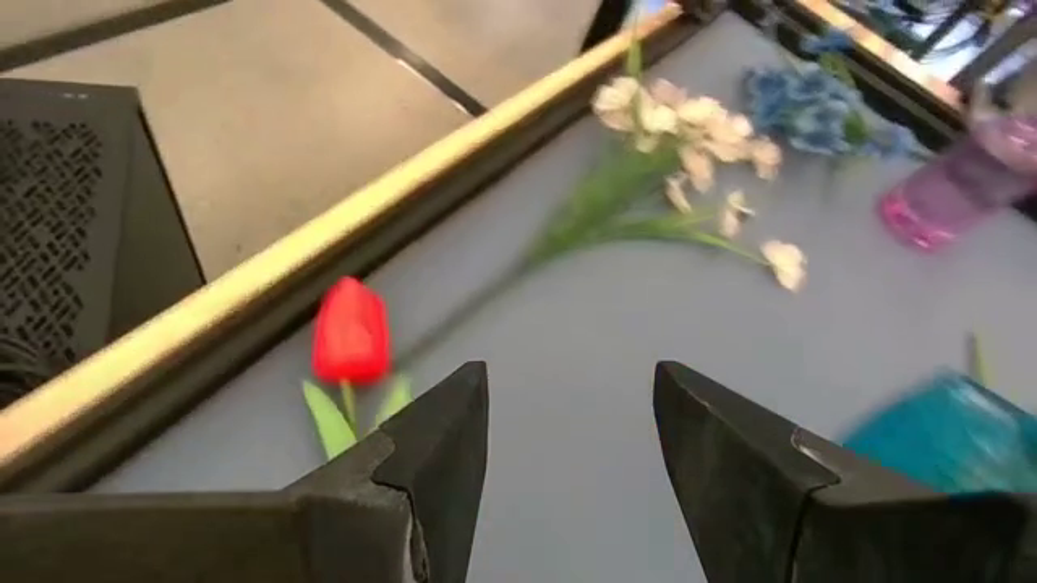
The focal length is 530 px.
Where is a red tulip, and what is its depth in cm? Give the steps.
Position in the image: (350, 340)
Endpoints: (351, 277), (351, 382)
Span in pixels = 382 − 277 = 105 px
Real span ≈ 4.9 cm
Depth = focal length × real span / span in pixels = 530 × 4.9 / 105 = 24.7 cm
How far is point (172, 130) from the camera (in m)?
1.26
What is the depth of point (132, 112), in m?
0.60
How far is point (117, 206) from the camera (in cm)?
53.6
